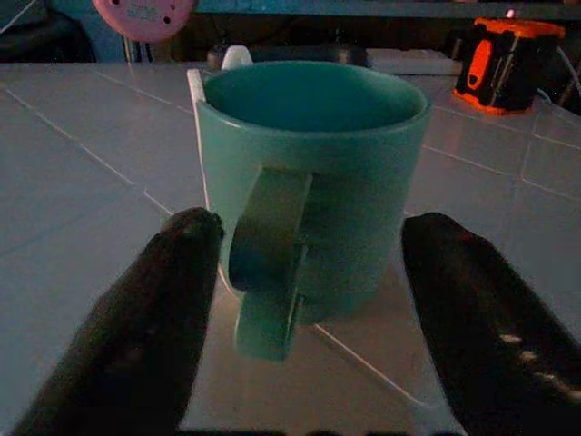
How far does the camera sit from the point at column 529, row 181? 27.5 centimetres
how far the mug at column 312, row 183 from the point at column 538, row 148 32.6 centimetres
Tell which is farther away: the mug at column 312, row 183 or the point at column 538, row 148. the point at column 538, row 148
How far into the scene is the point at column 453, row 295, counting from the camera? 6.9 centimetres
Based on this photo, what's the distance between the point at column 453, row 295 and the point at column 529, row 181? 25.7 centimetres
is the point at column 339, row 188 more distant from the lens than the point at column 293, row 400 no
Tell me the distance from the camera to the point at column 324, row 215. 10.1 centimetres
For the log: distance between the point at column 293, row 400 and the point at column 324, row 215? 6.5 centimetres
